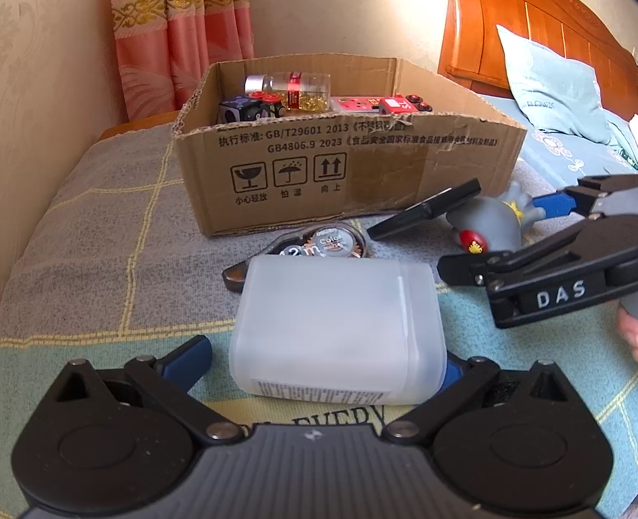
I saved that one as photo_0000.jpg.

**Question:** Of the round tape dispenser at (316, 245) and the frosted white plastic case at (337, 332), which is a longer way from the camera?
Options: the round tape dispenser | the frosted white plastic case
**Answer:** the round tape dispenser

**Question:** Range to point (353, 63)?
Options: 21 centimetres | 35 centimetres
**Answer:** 35 centimetres

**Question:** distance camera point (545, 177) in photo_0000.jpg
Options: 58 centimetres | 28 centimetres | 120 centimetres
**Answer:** 58 centimetres

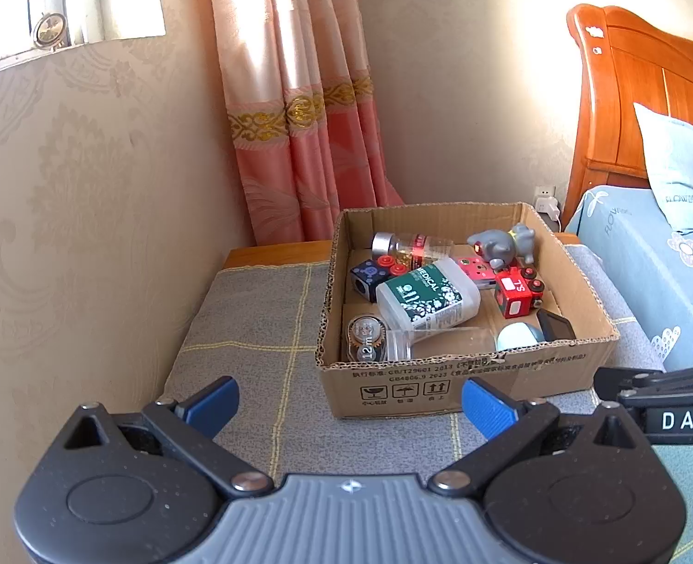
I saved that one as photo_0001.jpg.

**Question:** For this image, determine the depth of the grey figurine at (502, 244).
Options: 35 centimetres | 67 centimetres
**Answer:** 35 centimetres

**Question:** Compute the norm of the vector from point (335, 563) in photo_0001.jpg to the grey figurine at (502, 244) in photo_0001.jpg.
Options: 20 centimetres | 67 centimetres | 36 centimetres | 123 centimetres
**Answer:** 36 centimetres

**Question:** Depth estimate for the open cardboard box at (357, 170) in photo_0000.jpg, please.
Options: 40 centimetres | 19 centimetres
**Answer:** 19 centimetres

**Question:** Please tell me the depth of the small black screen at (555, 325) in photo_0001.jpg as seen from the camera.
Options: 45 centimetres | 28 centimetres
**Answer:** 28 centimetres

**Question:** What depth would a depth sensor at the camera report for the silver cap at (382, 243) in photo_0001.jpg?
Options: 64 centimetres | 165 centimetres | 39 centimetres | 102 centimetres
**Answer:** 39 centimetres

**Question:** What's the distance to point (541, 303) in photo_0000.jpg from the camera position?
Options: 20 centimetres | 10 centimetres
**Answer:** 10 centimetres

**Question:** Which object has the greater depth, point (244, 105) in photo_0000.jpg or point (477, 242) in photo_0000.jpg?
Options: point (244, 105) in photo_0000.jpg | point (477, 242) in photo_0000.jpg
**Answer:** point (244, 105) in photo_0000.jpg

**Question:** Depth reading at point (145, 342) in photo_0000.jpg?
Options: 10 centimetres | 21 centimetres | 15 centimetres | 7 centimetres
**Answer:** 15 centimetres

